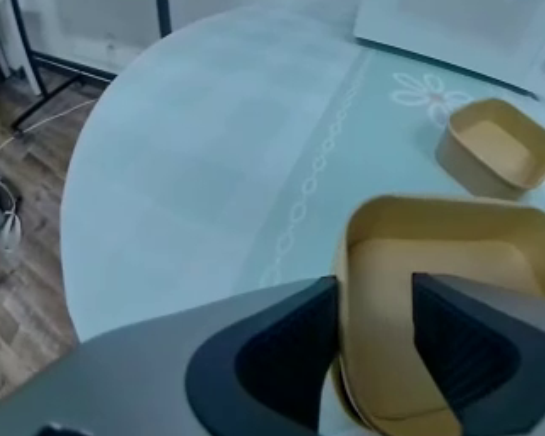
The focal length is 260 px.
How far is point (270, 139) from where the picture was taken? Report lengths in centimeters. 24.3
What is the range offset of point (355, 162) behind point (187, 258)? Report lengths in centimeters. 3.9
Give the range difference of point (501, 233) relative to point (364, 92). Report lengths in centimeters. -16.6
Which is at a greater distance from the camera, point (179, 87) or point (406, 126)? point (179, 87)
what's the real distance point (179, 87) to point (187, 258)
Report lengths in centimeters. 21.4
